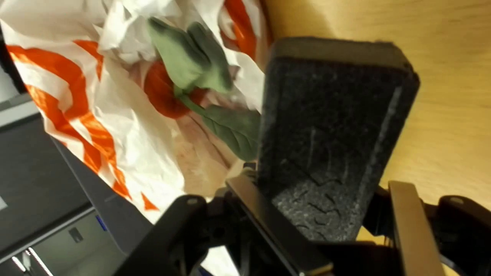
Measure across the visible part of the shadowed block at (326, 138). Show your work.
Physical size ≈ 5.0 cm
Edges: (260, 132), (394, 146)
Size in pixels = √((394 - 260)² + (146 - 132)²) = 135 px
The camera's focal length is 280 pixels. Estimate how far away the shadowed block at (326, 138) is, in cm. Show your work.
Distance = focal length × physical size / size in pixels = 280 × 5.0 / 135 = 10.4 cm
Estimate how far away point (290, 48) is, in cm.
9.9
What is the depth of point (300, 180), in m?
0.120
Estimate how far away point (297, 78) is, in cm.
9.3
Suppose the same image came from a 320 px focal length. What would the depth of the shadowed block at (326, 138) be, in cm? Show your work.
Distance = focal length × physical size / size in pixels = 320 × 5.0 / 135 = 11.9 cm
